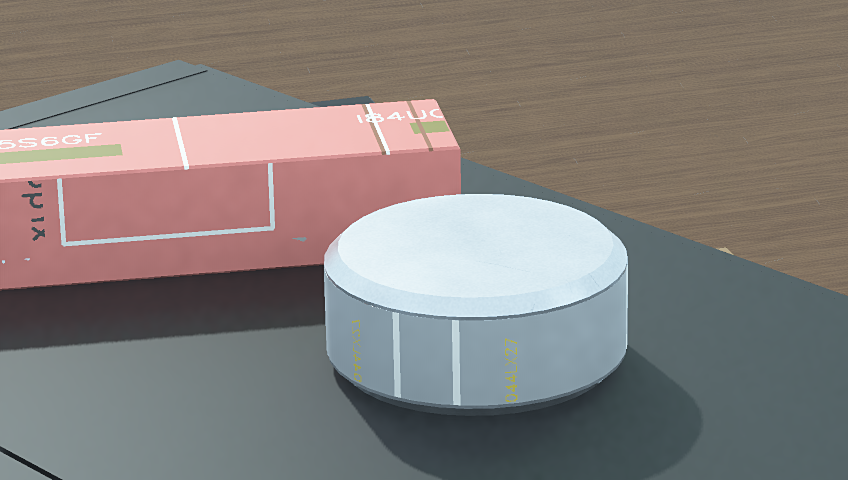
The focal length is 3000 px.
Query: Width across the can at column 476, row 304, please. Reply in plain English.
Result: The estimated width of the can at column 476, row 304 is 8.4 cm.
Query: Distance of the can at column 476, row 304 from the lens? Reply in plain English.
Result: By my estimate, the can at column 476, row 304 is 80.3 cm from the camera.
